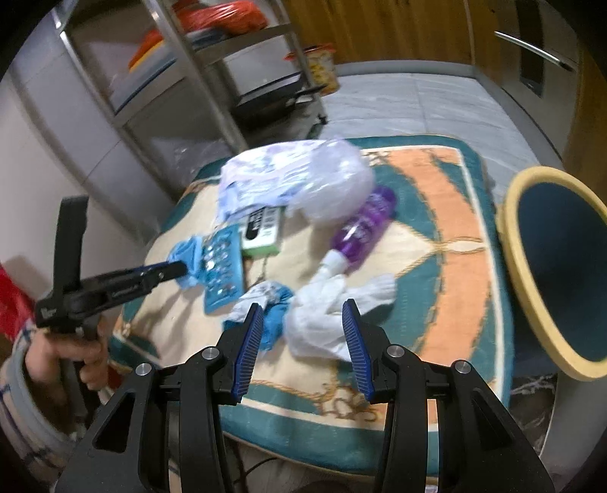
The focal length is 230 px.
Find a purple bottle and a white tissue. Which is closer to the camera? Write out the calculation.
Purple bottle: at (359, 235), depth ≈ 20.9 cm
White tissue: at (313, 319), depth ≈ 16.8 cm
Compare the depths: 16.8 < 20.9
Answer: white tissue
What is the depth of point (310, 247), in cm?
25.1
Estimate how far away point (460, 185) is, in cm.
22.5
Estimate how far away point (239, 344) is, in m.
0.09
